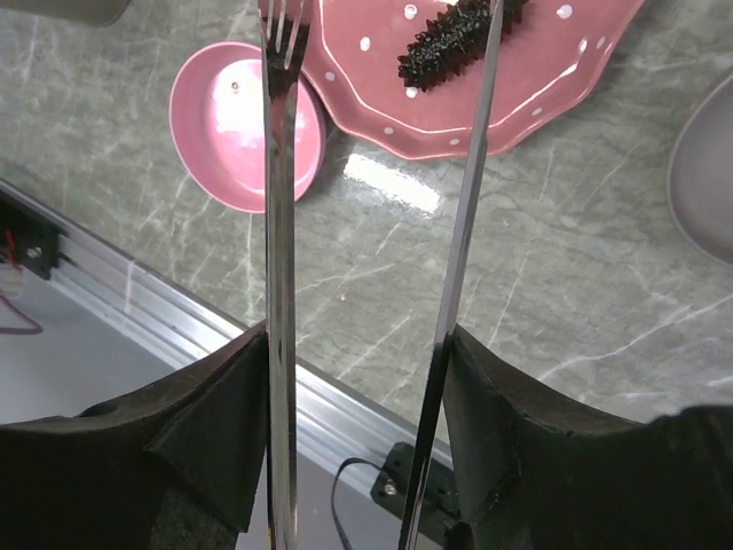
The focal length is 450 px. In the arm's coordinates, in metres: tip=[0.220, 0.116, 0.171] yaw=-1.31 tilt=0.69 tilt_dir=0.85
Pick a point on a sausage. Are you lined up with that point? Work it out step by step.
Sausage: at (458, 39)
Spot straight below the gripper: (475, 228)
Gap right in the picture ≈ -0.007 m
Gap up in the picture ≈ 0.105 m
Picture right, in the arm's axes = (cos(yaw), sin(yaw)) = (cos(-1.31), sin(-1.31)) = (0.258, -0.966)
Picture up, in the arm's axes = (-sin(yaw), cos(yaw)) = (0.966, 0.258)
Move = gap right · picture right + gap up · picture up = -0.007 · (0.258, -0.966) + 0.105 · (0.966, 0.258) = (0.100, 0.034) m
Target = tip + move = (0.220, 0.116) + (0.100, 0.034) = (0.320, 0.150) m
Distance to move = √(0.100² + 0.034²) = 0.106 m
Lined up (within 0.02 m)? 0.106 ≥ 0.02, so no
